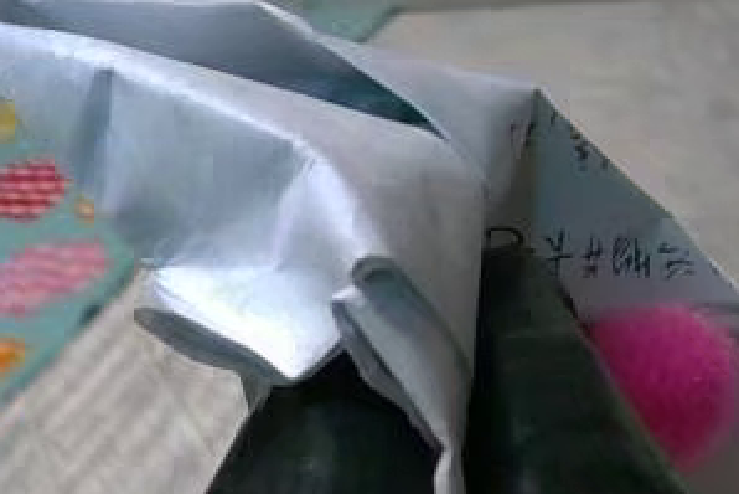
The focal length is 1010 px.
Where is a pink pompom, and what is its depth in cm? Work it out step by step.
Pixel: (675, 363)
Endpoints: (638, 307), (725, 434)
Size in the image = sqrt((725 - 638)**2 + (434 - 307)**2) = 154 px
Physical size ~ 1.6 cm
Depth = focal length * physical size / size in the image = 1010 * 1.6 / 154 = 10.5 cm
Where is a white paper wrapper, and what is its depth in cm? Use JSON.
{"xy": [308, 184], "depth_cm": 7.1}
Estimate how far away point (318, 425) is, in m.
0.063
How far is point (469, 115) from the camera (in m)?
0.093
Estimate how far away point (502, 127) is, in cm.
9.6
